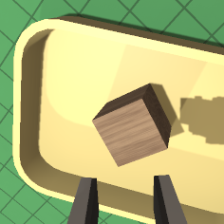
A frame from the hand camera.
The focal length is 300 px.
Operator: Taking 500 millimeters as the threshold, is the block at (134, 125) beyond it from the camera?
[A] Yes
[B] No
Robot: B
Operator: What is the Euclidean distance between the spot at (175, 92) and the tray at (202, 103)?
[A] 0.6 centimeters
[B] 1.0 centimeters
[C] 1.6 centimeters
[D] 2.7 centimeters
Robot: D
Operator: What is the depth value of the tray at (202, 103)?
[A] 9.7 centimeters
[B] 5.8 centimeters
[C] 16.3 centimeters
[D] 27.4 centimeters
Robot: D
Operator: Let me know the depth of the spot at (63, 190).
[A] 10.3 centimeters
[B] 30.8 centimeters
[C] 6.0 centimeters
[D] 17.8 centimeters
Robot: B
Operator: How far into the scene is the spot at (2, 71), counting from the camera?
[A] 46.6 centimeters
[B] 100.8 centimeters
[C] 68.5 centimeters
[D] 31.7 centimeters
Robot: D
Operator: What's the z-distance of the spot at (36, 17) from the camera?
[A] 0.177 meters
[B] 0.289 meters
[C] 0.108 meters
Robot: B
